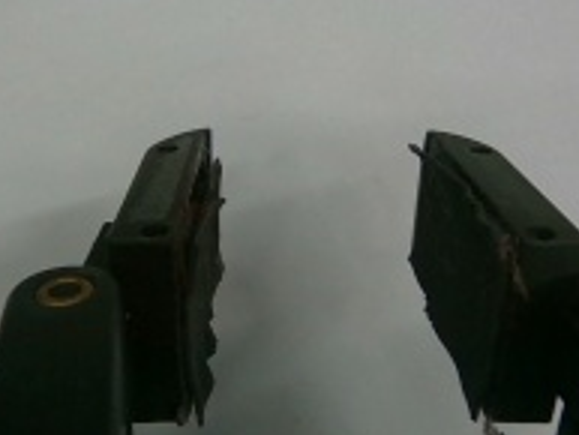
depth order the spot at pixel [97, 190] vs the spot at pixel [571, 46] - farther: the spot at pixel [571, 46]
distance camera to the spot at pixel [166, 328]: 78 millimetres
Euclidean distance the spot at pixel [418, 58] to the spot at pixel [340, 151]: 36 millimetres
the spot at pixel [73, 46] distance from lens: 158 millimetres
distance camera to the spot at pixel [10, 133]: 146 millimetres
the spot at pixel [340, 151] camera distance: 153 millimetres
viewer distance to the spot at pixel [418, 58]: 167 millimetres
